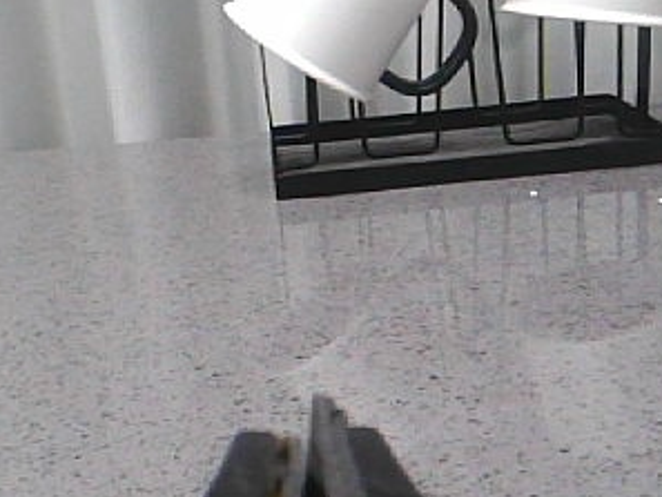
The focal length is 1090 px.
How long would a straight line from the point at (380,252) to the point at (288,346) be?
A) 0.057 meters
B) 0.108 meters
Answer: B
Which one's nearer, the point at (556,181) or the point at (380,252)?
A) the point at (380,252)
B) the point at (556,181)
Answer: A
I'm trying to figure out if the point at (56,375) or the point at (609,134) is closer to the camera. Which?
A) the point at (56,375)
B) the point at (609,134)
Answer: A
